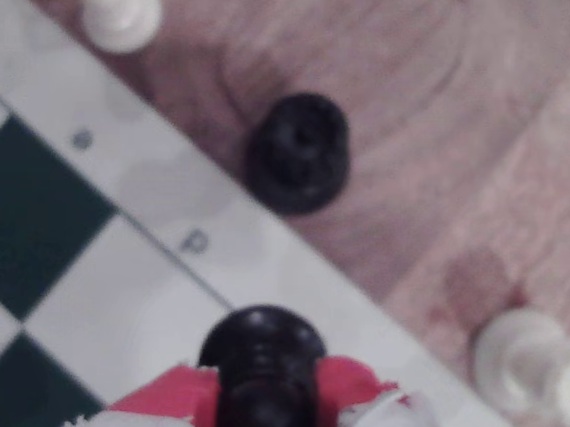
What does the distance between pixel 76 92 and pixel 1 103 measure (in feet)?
0.064

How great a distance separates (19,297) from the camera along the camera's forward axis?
0.209 m

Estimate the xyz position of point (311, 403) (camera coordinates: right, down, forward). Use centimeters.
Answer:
(0.4, 2.4, 11.2)

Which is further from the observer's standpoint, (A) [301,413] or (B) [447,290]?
(B) [447,290]

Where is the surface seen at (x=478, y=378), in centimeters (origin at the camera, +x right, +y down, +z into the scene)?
(4.7, 4.0, 20.7)

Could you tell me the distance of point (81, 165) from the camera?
0.695 feet

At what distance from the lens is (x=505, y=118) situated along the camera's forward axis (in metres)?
0.215

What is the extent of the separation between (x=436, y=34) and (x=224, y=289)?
3.21 inches

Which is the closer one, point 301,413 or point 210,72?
point 301,413

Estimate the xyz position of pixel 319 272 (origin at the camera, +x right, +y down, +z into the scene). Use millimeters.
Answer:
(8, 14, 211)

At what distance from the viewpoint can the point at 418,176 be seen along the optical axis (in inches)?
8.43

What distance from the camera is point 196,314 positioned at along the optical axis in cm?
21.0

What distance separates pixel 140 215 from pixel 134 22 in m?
0.047

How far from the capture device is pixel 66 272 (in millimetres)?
210

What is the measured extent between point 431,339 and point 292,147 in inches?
2.89

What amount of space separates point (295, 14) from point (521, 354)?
0.098 meters

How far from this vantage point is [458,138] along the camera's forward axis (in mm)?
215

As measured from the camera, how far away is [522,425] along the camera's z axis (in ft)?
0.689

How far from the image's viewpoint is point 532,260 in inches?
8.38

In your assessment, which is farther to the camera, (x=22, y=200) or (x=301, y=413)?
(x=22, y=200)

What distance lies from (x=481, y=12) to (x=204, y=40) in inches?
2.76
